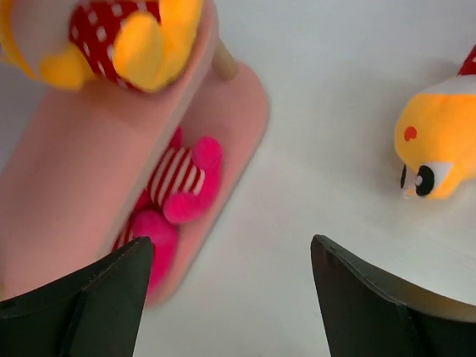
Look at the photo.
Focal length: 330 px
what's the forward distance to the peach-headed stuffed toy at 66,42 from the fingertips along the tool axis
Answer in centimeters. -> Roughly 18.3 cm.
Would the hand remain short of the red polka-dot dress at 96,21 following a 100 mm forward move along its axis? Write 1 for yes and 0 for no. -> 1
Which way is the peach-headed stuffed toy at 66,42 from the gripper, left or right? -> Left.
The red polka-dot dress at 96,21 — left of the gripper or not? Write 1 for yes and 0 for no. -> 1
